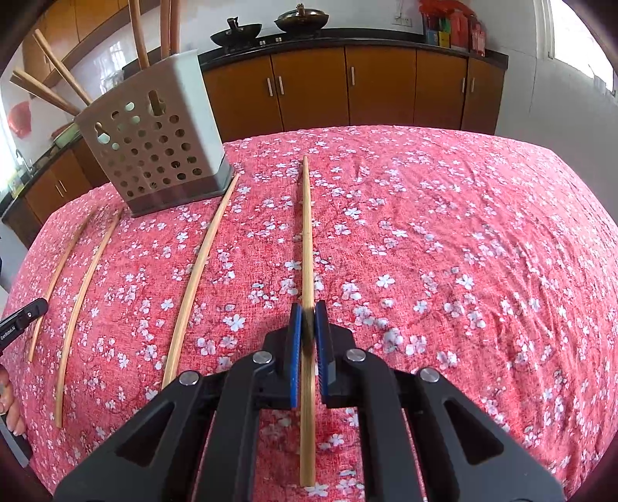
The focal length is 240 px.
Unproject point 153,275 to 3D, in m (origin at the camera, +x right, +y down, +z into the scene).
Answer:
(-0.126, 0.020, 0.163)

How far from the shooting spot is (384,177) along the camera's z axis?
21.3 centimetres

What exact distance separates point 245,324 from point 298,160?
184mm

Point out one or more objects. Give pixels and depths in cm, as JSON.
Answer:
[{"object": "cloth", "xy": [464, 251], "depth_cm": 14.5}]

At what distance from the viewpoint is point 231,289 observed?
5.86 inches

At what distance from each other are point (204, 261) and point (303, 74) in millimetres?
1241

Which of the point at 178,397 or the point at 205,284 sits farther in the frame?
the point at 205,284

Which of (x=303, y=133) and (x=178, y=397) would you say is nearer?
(x=178, y=397)

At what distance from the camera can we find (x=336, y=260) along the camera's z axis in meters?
0.155

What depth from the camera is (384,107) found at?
1.157 metres

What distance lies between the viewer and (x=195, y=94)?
0.153m

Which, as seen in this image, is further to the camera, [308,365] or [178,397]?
[308,365]

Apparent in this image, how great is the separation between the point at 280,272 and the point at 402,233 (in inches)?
3.59

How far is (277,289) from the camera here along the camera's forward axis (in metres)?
0.146

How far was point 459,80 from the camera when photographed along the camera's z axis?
0.962m

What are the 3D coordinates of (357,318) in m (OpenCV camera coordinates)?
(0.027, 0.037, 0.128)

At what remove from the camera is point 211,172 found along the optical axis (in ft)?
0.665

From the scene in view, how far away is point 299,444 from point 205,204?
0.213 metres
